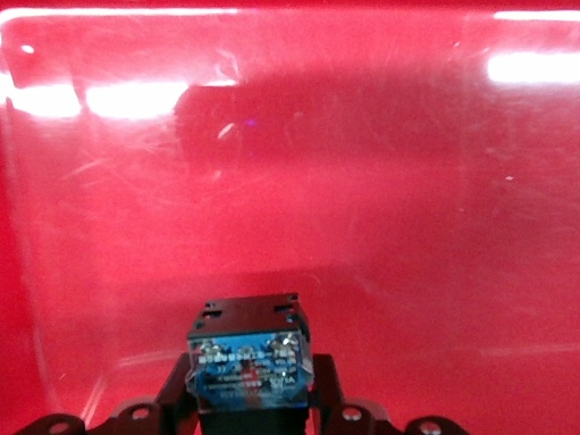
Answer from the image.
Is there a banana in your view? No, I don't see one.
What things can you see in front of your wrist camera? A relay-like component, black gripper fingers, and a shiny red surface.
How much farther into the scene does the spot at pixel [425, 407] lie than the point @ [250, 367] (centimetres)? 7.5cm
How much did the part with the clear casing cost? I can't tell its price from the photo.
How far back from the lens is the spot at pixel [408, 252] (centimetres)? 18.1cm
